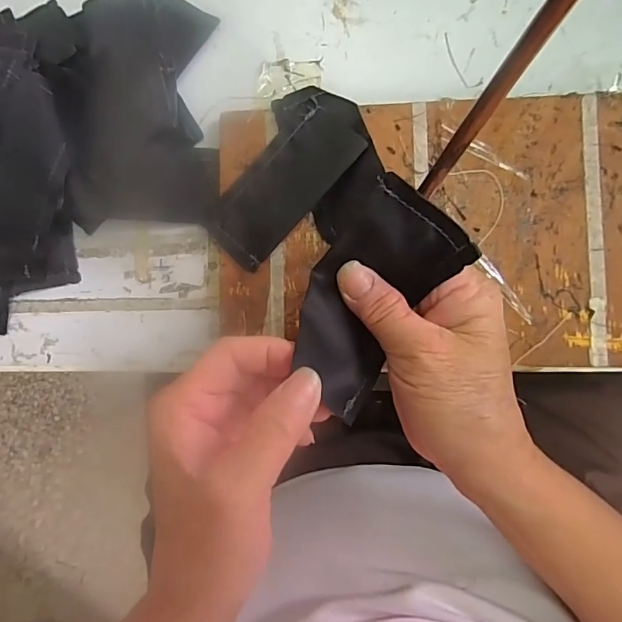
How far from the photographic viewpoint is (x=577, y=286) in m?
0.31

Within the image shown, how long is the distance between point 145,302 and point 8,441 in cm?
102.6

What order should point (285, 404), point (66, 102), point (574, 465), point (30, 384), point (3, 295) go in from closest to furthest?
point (285, 404) < point (66, 102) < point (3, 295) < point (574, 465) < point (30, 384)

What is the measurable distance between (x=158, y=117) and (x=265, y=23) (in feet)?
0.35

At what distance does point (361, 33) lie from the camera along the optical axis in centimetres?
32.0

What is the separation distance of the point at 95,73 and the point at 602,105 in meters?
0.34

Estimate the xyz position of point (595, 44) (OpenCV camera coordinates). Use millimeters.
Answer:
(194, -185, 319)

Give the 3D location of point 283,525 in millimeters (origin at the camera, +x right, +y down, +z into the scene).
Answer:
(-19, 132, 302)

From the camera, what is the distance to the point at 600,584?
0.736ft

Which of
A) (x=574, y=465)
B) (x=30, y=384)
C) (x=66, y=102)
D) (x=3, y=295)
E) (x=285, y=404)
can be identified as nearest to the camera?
(x=285, y=404)

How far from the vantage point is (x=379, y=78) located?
0.32 metres

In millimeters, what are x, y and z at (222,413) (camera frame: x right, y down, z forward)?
(-39, 42, 195)

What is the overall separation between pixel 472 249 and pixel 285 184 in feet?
0.48

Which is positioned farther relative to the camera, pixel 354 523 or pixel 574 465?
pixel 574 465

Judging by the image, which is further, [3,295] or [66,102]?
[3,295]

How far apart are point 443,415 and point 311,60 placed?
260 millimetres

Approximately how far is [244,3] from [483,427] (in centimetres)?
32.2

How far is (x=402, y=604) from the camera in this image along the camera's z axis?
25.3 centimetres

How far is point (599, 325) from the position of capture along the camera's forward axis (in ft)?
1.02

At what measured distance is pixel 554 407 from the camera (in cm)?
38.0

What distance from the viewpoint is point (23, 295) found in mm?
317

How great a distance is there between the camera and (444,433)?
0.675 ft
